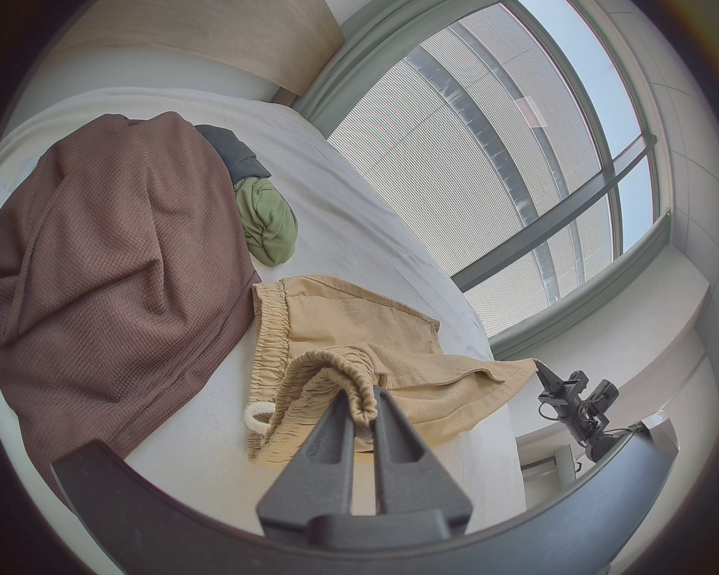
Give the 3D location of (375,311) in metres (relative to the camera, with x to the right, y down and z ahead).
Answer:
(0.027, 0.039, 0.333)

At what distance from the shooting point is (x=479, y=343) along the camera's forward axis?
3.032ft

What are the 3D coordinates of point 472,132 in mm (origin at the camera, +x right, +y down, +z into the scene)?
(654, -903, 832)

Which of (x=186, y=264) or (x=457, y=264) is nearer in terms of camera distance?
(x=186, y=264)

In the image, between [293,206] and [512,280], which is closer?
[293,206]

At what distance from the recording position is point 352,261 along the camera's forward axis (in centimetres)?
38.6

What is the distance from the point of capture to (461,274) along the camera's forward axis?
140.2cm

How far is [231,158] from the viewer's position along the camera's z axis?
19.3 centimetres

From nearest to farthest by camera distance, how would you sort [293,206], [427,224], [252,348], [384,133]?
1. [252,348]
2. [293,206]
3. [384,133]
4. [427,224]

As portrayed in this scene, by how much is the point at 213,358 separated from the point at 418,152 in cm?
126.3

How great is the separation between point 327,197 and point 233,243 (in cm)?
32.2

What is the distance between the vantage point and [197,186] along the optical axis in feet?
0.47

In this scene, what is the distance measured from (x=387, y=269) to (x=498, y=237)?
1.25 m

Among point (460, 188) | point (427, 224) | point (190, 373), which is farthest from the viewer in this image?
point (427, 224)

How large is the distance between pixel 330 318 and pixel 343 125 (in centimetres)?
115.8

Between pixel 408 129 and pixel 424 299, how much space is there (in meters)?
0.97

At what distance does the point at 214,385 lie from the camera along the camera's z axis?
12.7 centimetres

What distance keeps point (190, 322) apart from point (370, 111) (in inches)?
48.90

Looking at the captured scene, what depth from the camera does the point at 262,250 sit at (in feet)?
0.74

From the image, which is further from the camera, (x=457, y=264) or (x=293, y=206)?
(x=457, y=264)

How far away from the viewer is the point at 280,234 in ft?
0.75

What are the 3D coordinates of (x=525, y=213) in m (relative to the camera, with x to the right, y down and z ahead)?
(1.188, -0.538, 1.067)

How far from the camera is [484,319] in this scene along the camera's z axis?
4.965ft
